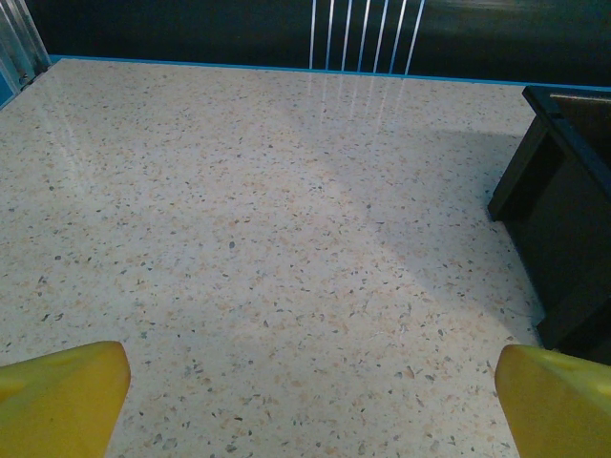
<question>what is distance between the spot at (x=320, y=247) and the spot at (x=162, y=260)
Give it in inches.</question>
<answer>approx. 3.6 in</answer>
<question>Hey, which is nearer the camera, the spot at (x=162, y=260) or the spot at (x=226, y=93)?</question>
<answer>the spot at (x=162, y=260)</answer>
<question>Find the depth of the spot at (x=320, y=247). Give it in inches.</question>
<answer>approx. 8.9 in</answer>
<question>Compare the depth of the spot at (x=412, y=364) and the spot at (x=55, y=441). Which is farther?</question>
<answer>the spot at (x=412, y=364)</answer>
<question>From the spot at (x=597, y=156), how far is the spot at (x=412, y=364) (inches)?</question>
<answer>approx. 5.1 in</answer>
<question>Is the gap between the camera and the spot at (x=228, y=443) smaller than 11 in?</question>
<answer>yes</answer>
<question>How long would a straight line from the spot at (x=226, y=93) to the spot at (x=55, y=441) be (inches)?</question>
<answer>approx. 13.1 in</answer>
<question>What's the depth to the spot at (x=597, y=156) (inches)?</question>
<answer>approx. 6.7 in</answer>
